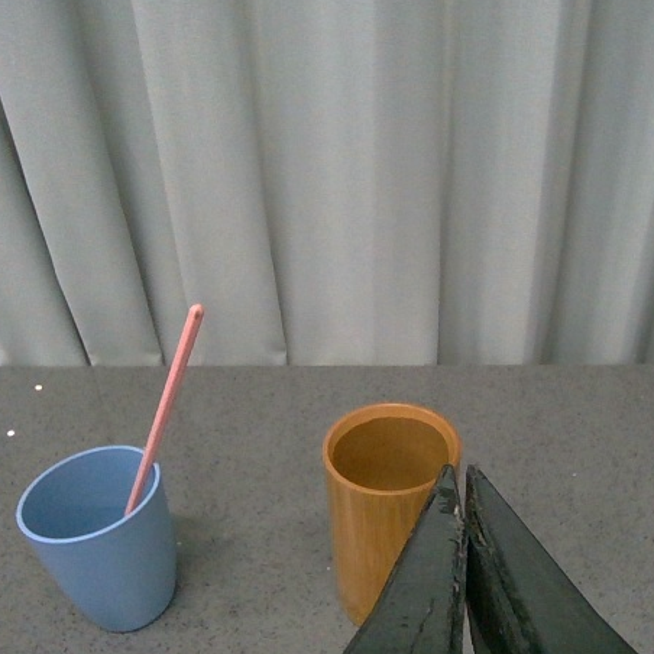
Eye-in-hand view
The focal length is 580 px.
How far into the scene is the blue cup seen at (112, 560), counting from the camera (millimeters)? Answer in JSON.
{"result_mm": 333}

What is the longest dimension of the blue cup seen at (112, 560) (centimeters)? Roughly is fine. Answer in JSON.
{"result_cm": 12}

